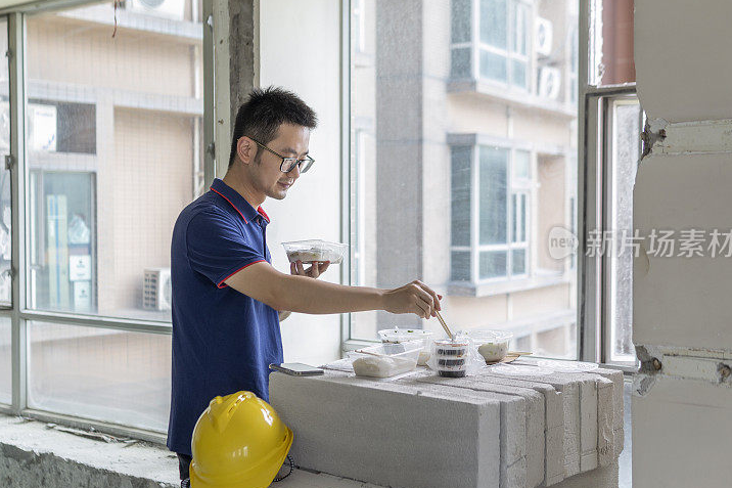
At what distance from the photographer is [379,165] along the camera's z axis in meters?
2.95

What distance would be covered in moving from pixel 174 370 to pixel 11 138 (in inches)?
81.9

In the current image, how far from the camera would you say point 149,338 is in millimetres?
3292

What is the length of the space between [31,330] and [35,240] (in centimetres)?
42

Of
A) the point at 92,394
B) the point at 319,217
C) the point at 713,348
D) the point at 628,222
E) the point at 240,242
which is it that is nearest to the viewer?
the point at 713,348

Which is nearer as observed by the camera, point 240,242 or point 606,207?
point 240,242

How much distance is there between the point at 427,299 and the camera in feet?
5.76

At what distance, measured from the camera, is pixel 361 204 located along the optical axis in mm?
3033

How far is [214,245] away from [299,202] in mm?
968

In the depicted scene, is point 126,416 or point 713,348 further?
point 126,416

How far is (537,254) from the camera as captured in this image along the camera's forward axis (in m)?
2.58

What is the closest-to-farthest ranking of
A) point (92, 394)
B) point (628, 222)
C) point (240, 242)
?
point (240, 242) < point (628, 222) < point (92, 394)

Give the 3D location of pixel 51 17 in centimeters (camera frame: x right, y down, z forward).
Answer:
(-140, -101, 351)

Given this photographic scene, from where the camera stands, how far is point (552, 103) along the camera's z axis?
2.50m

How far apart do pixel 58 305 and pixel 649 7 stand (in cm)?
298

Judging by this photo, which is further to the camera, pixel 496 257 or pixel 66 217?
pixel 66 217

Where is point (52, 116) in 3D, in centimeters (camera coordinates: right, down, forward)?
(-140, -57, 352)

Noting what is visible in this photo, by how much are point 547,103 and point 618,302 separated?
2.17 feet

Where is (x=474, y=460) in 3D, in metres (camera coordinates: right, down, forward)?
(0.20, 0.40, 1.45)

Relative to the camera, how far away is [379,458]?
1.59 metres

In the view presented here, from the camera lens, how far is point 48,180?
356 centimetres

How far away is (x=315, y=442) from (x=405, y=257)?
127cm

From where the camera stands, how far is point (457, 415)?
148 centimetres
